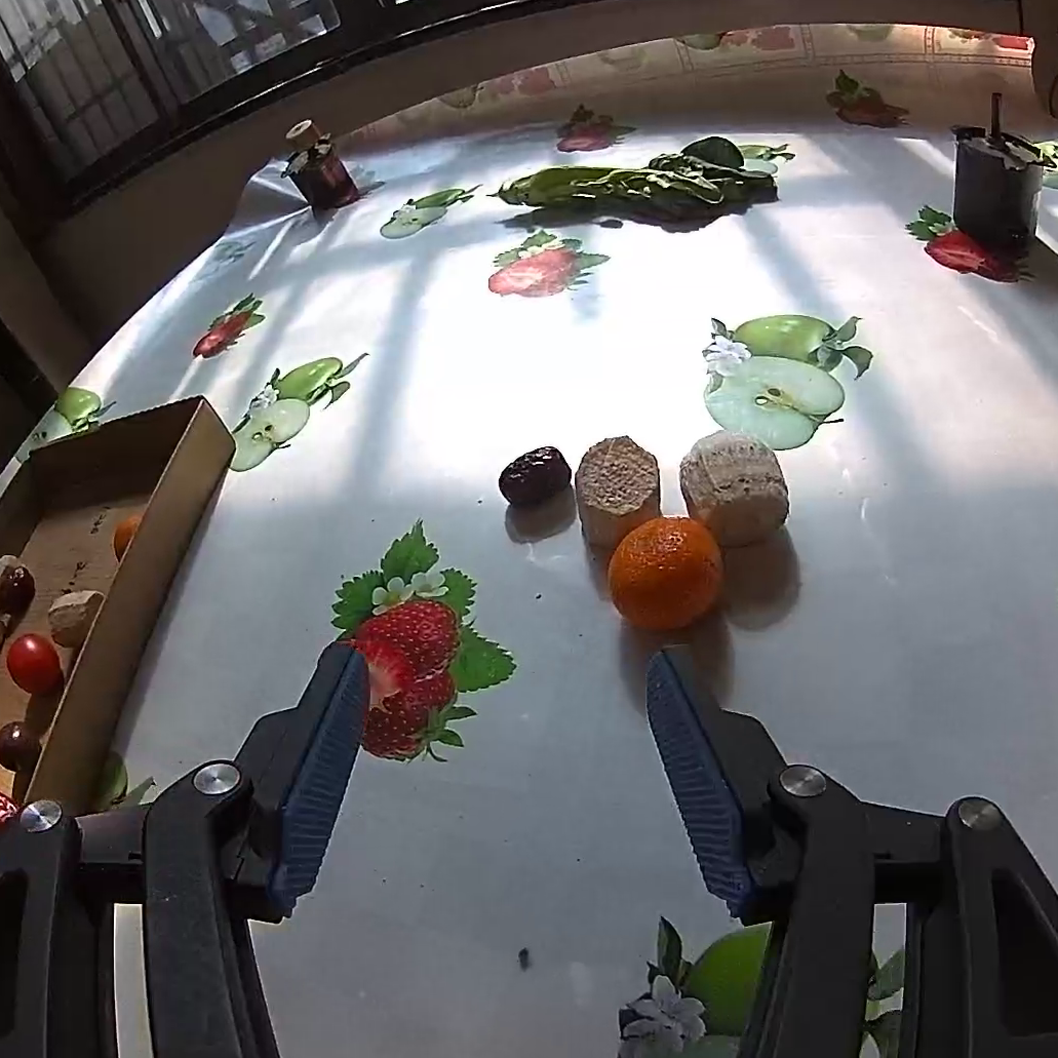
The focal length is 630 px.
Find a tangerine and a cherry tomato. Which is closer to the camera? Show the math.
Tangerine: pixel (665, 573), depth ~ 17.2 cm
Cherry tomato: pixel (32, 656), depth ~ 23.6 cm
Depths: 17.2 < 23.6
Closer to the camera: tangerine
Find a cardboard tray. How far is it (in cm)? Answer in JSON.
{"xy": [152, 457], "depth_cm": 34.8}
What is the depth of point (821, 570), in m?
0.185
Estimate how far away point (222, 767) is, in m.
0.077
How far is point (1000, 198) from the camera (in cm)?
24.2
